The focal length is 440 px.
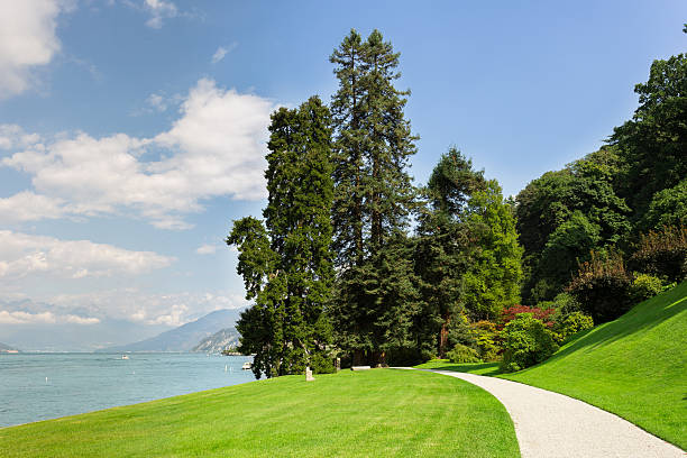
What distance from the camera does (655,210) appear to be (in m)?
30.7

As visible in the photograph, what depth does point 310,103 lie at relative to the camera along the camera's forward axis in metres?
26.8

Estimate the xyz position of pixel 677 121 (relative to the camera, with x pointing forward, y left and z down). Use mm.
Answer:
(30672, -23532, -7554)

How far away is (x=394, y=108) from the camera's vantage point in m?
30.8

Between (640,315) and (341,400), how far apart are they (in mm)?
11906

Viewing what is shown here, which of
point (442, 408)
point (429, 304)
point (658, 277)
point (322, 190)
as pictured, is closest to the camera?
point (442, 408)

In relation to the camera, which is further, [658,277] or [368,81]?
[368,81]

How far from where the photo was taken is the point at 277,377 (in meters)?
19.9

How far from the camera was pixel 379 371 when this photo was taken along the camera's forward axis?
73.3 ft

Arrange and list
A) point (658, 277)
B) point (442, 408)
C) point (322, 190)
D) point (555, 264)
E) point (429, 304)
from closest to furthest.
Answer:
point (442, 408), point (658, 277), point (322, 190), point (429, 304), point (555, 264)

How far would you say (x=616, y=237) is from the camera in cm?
3725

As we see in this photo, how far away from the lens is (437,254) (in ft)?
103

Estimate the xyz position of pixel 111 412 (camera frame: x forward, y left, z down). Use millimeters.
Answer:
(12898, 6869, 5439)

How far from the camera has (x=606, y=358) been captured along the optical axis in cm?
1361

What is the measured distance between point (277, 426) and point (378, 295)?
17.2 metres

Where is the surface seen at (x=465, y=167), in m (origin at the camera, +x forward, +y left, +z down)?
(39.28, -10.99, -5.52)

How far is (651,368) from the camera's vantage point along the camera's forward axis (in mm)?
11414

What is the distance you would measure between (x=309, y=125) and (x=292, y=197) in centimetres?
472

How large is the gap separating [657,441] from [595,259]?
895 inches

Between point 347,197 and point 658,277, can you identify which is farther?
point 347,197

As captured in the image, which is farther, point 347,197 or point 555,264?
point 555,264

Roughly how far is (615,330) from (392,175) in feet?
53.9

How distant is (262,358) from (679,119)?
32.5 m
